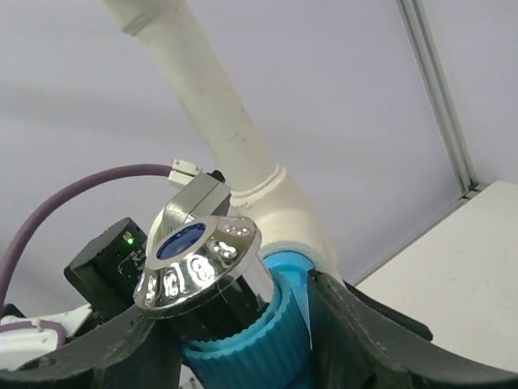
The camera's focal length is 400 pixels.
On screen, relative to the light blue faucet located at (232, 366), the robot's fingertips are higher.
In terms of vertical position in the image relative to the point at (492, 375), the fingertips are further up.
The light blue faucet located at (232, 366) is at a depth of 0.100 m.
